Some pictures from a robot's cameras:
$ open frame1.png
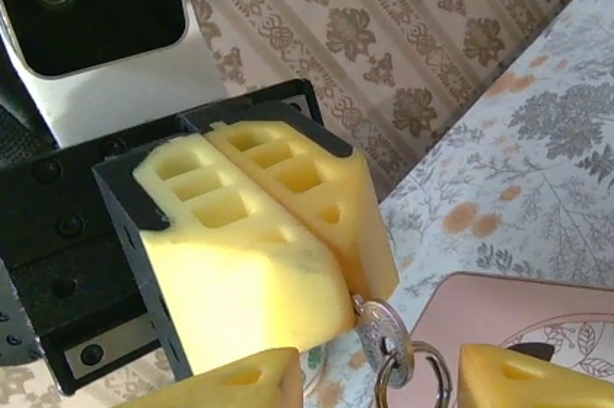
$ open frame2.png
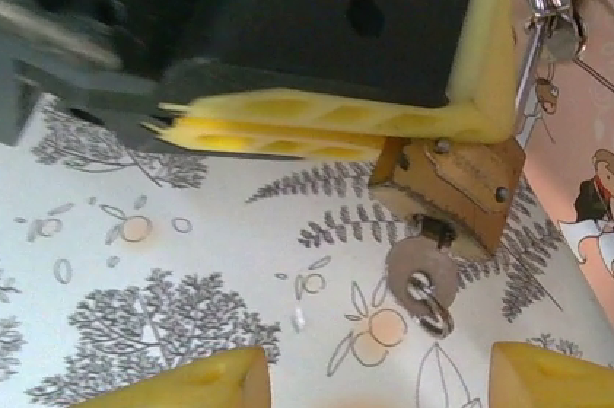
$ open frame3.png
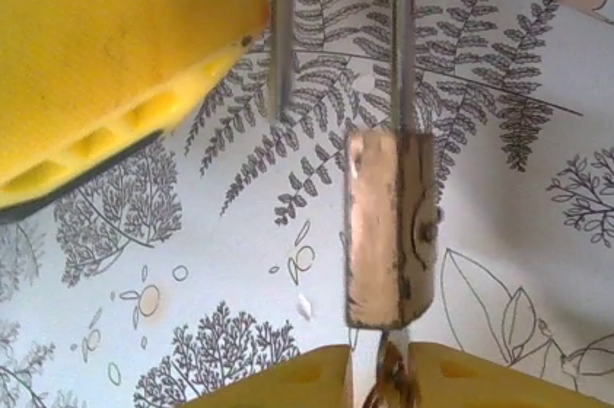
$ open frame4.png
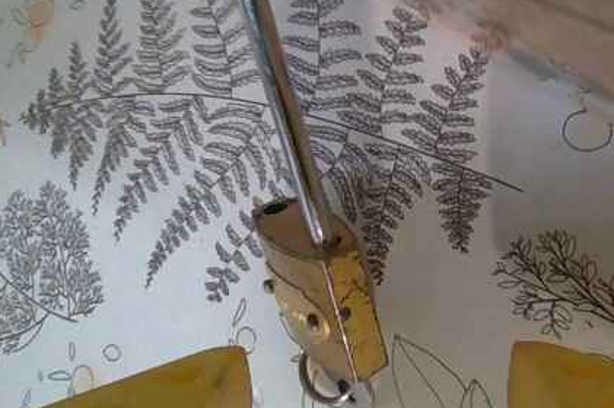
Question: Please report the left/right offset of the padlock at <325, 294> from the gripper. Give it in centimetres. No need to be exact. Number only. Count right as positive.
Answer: -1

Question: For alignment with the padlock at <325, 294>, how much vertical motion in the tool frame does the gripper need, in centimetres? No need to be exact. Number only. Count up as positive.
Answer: 1

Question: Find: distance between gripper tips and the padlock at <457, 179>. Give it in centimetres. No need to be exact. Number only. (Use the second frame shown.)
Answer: 4

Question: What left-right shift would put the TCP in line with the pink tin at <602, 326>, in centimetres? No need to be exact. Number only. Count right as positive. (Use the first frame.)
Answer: 11

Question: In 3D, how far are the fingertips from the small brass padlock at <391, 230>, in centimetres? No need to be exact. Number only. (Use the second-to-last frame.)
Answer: 3

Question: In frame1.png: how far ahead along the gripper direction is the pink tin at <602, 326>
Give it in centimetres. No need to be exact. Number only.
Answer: 13

